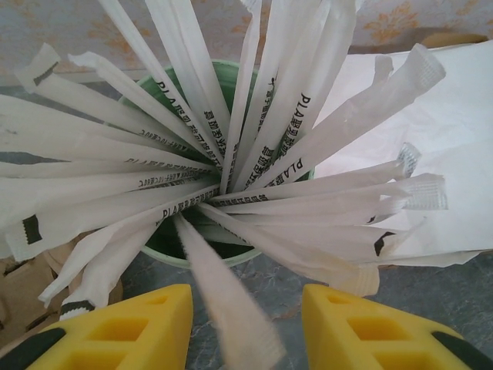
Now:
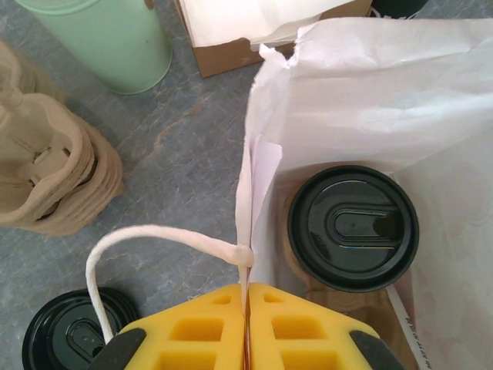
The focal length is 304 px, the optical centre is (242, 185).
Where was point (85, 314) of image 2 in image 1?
out of view
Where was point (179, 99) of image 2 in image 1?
[269, 292]
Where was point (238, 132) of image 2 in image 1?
hidden
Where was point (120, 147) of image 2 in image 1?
hidden
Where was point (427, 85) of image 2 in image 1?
out of view
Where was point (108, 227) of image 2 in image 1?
out of view
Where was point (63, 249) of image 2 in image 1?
out of view
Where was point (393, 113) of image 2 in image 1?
out of view
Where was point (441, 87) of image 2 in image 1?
out of view
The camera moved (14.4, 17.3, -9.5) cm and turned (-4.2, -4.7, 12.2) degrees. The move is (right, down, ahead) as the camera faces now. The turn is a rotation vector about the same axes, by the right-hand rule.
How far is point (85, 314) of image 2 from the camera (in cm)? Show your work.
Same point in image 1: out of view, so can't triangulate
Depth by eye ≈ 28.5 cm
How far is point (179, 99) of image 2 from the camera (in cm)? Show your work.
Same point in image 1: (269, 292)
Lens distortion: small
Without the rotation = (269, 292) rotated by (4.2, 4.7, -12.2) degrees = (313, 258)
Disparity in y = 258 - 99 = 159 px
Pixels from centre = 258 - 185 = 73 px
Depth = (focal length × move down - pixels from centre × move ahead) / disparity = (304 × 17.3 - 73 × (-9.5)) / 159 = (5259.2 - (-693.5)) / 159 = 5952.7 / 159 = 37.4 cm
